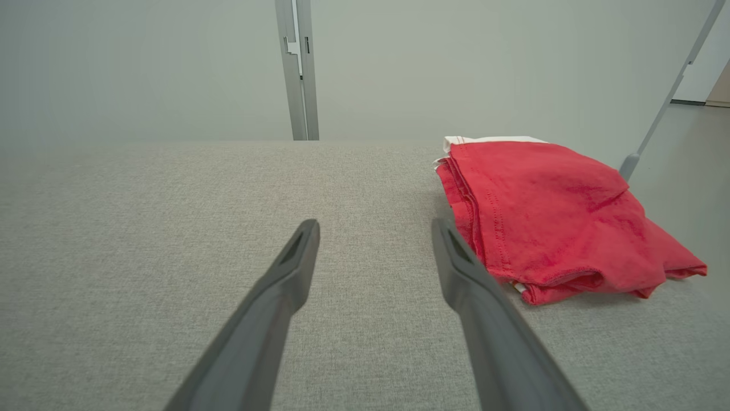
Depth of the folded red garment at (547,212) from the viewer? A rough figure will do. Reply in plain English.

Around 23 cm.

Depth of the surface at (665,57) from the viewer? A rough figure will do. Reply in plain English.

Around 68 cm.

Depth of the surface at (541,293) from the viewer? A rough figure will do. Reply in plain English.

Around 22 cm.

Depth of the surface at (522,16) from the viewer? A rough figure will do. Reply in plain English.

Around 62 cm.

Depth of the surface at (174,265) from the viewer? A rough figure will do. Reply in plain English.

Around 23 cm.

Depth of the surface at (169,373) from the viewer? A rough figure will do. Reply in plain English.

Around 17 cm.

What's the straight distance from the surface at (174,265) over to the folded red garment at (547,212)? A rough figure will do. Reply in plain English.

Looks like 32 cm.

